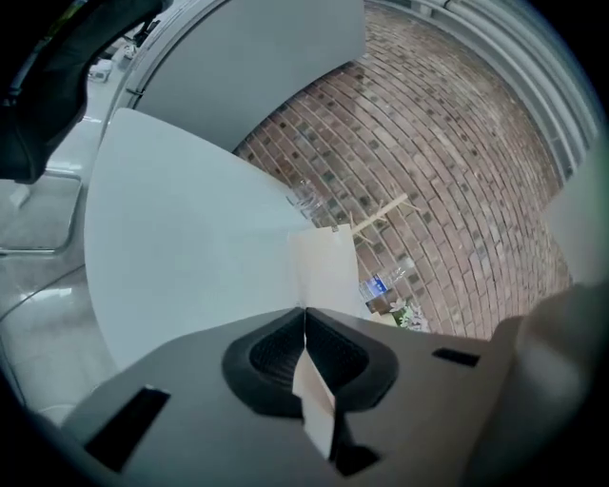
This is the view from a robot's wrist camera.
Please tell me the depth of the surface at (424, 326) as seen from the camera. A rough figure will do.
roughly 42 cm
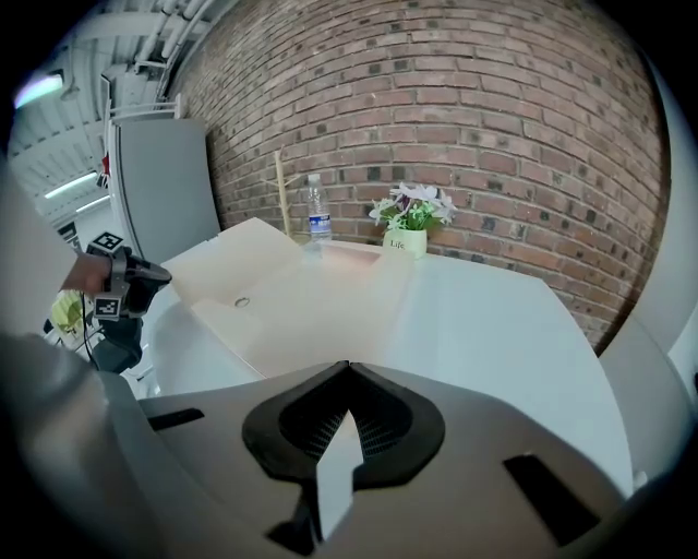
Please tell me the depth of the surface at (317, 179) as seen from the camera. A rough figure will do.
roughly 41 cm
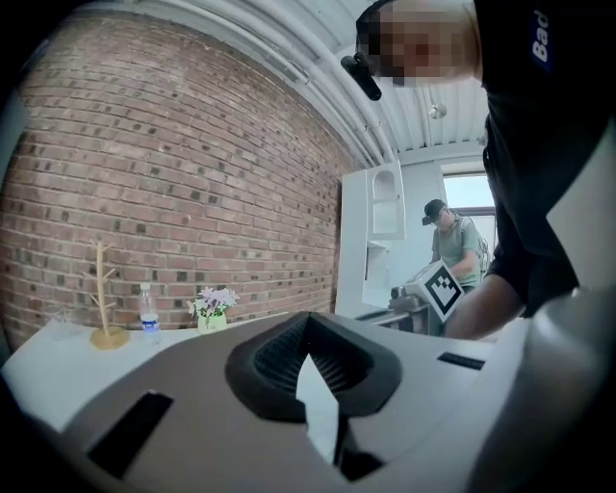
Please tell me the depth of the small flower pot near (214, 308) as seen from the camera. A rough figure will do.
roughly 49 cm
